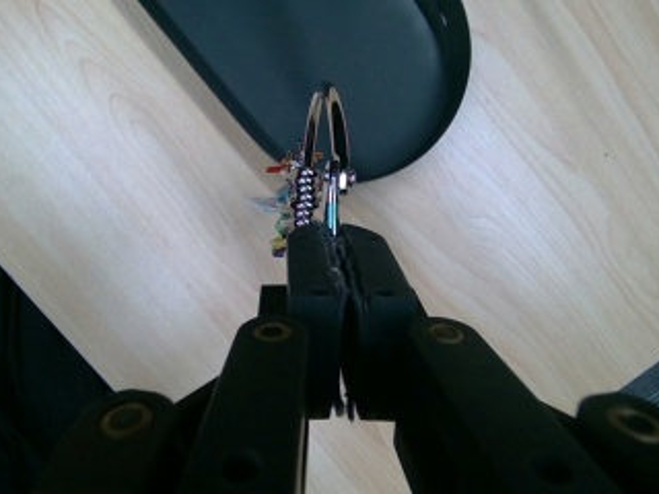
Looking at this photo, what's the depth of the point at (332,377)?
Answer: 8.3 cm.
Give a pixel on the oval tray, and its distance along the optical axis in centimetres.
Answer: (417,93), 31.1 cm
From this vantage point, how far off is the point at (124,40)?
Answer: 28.6 cm.
